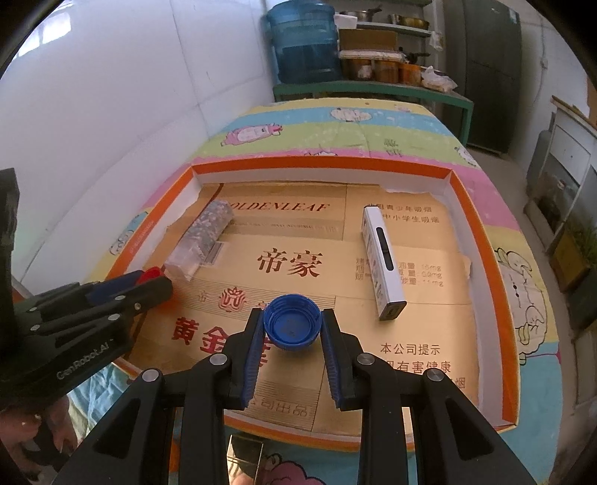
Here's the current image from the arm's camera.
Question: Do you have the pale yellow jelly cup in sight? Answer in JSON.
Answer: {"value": false}

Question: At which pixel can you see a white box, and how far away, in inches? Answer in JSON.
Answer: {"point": [383, 263], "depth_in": 5.2}

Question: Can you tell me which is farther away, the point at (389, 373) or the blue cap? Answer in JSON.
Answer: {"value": "blue cap"}

